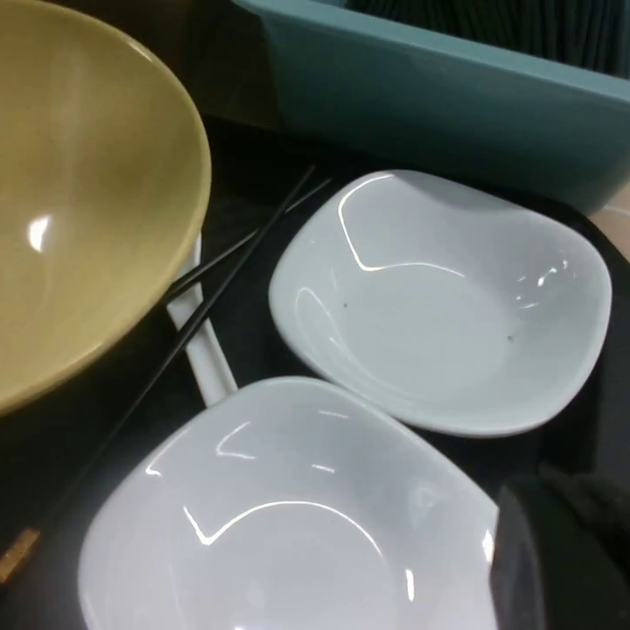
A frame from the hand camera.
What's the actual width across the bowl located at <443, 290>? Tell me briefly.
It's about 0.135 metres across.

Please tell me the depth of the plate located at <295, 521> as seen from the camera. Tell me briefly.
The camera is 0.295 metres from the plate located at <295, 521>.

